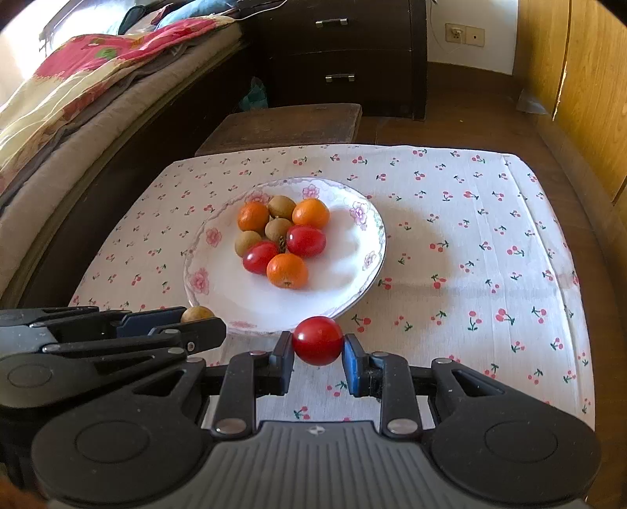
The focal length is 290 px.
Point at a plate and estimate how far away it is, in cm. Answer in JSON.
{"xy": [352, 243], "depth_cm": 26.8}
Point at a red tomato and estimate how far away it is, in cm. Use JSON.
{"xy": [318, 340], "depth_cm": 13.5}
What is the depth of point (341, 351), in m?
0.138
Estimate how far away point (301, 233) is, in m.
0.255
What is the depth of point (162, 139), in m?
0.483
